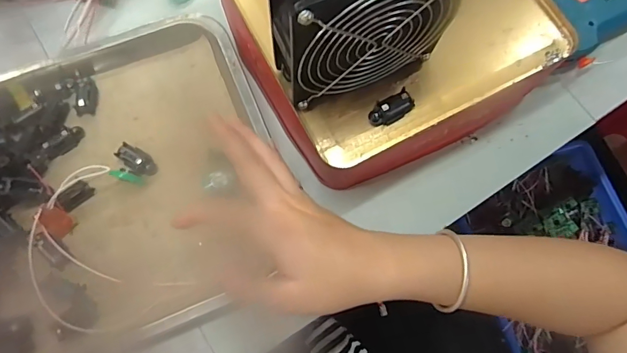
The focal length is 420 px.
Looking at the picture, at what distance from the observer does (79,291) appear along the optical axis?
0.338 meters

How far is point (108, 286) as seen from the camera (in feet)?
1.122

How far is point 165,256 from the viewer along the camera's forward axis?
1.153 feet

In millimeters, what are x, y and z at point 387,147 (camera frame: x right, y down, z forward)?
(57, -22, 319)

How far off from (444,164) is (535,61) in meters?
0.114

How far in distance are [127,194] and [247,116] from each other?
0.413ft

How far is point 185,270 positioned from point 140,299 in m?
0.042

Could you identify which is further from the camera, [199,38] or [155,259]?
[199,38]

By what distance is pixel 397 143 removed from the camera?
320 millimetres

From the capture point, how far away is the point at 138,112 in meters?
0.385

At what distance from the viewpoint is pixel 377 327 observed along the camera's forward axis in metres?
0.571

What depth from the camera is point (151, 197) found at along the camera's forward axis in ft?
1.200

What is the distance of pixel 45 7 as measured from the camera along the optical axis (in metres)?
0.421

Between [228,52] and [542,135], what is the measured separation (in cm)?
30.1

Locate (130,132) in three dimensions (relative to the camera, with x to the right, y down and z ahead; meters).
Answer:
(-0.165, -0.040, 0.378)

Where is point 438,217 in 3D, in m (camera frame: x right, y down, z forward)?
(0.118, 0.039, 0.395)

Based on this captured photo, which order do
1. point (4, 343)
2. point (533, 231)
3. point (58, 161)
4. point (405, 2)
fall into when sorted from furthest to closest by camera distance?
point (533, 231)
point (58, 161)
point (4, 343)
point (405, 2)

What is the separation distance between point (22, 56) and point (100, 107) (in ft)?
0.335

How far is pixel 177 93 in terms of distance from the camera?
38.9cm

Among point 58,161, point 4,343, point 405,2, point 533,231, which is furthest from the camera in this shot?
point 533,231

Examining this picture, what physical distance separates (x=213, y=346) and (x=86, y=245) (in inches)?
5.29

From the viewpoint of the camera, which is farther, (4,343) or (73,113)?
(73,113)

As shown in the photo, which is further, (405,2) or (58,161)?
(58,161)
